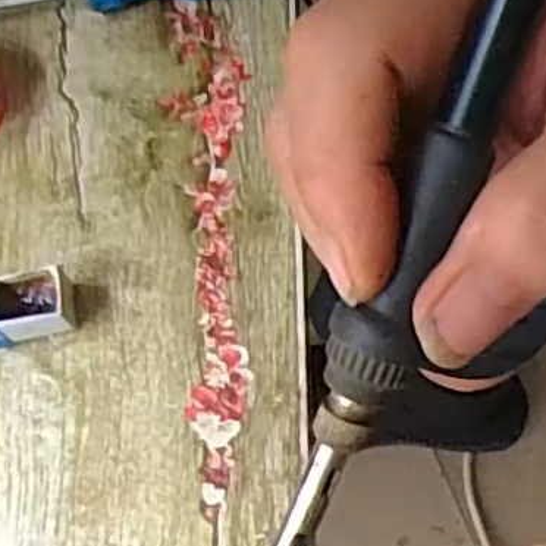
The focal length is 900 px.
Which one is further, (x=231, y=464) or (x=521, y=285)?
(x=231, y=464)

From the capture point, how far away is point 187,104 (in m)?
0.36

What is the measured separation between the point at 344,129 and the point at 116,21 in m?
0.24

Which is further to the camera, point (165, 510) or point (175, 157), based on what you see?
point (175, 157)

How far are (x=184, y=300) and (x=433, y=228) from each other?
16.8cm

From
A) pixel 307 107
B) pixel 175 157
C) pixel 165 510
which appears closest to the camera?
pixel 307 107

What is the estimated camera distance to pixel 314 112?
0.547 ft

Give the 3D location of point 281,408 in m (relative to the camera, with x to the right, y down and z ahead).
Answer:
(0.003, 0.046, 0.307)

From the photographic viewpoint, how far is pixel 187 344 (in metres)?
0.32

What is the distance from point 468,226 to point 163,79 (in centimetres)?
22.3

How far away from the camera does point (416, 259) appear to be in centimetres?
17.6

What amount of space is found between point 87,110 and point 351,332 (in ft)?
0.72

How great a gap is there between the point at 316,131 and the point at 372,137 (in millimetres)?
10

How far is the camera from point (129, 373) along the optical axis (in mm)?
321

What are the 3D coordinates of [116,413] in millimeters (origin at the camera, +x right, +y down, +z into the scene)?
(-54, 49, 317)

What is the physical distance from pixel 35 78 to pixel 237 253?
0.12 m

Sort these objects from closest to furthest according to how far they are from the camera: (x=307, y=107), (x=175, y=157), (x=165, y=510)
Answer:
(x=307, y=107) < (x=165, y=510) < (x=175, y=157)

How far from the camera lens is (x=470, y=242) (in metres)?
0.17

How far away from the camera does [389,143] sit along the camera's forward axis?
16.8cm

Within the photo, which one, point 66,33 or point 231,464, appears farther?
point 66,33

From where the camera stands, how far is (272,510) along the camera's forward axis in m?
0.29

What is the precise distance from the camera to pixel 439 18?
6.63 inches

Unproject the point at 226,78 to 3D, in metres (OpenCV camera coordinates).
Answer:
(-0.018, -0.078, 0.365)
